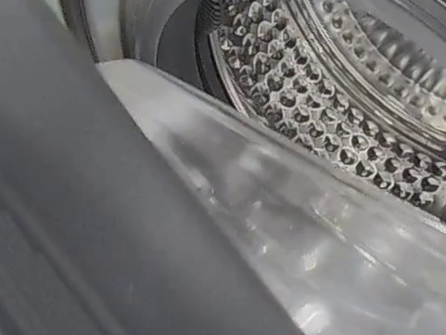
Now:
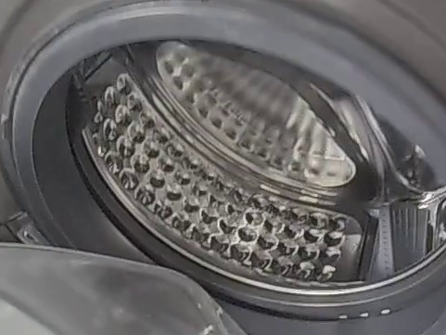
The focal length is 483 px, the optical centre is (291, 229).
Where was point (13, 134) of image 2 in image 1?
[141, 31]
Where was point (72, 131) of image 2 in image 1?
[200, 32]
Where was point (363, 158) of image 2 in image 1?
out of view
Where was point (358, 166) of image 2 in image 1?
out of view
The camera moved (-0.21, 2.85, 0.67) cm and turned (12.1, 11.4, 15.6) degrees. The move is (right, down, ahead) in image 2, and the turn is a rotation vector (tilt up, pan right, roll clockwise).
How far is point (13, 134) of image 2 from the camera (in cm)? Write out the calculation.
Same point in image 1: (141, 31)
Lens distortion: too large to triangulate
Estimated depth ≈ 26.0 cm
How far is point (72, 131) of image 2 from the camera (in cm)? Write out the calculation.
Same point in image 1: (200, 32)
Lens distortion: too large to triangulate
Estimated depth ≈ 32.7 cm
